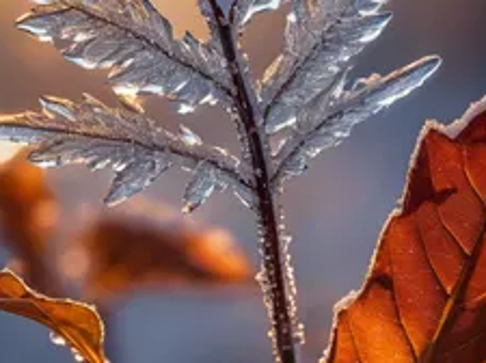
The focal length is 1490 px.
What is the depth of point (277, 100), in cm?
17.8
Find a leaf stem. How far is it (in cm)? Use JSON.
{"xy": [255, 158], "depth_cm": 17.7}
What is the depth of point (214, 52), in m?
0.176
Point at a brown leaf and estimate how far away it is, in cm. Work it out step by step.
Pixel: (156, 258)
Opposite edges: (74, 256), (247, 260)
Size in pixels = sqrt((247 - 74)^2 + (260 - 256)^2) = 173 px
Real size ≈ 3.4 cm
Distance from the camera = focal length * real size / size in pixels = 1490 * 3.4 / 173 = 29.3 cm
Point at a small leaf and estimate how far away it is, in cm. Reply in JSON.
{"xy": [109, 143], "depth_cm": 17.7}
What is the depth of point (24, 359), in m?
0.347
